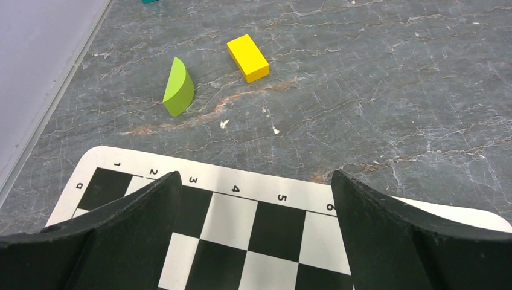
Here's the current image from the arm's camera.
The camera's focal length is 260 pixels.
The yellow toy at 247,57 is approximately 2.6 centimetres in width.
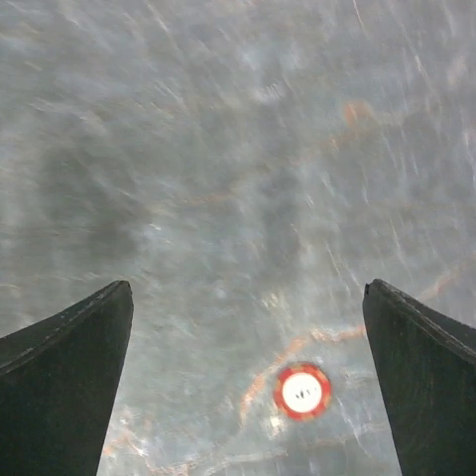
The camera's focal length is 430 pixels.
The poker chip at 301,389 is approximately 3.9 centimetres in width.
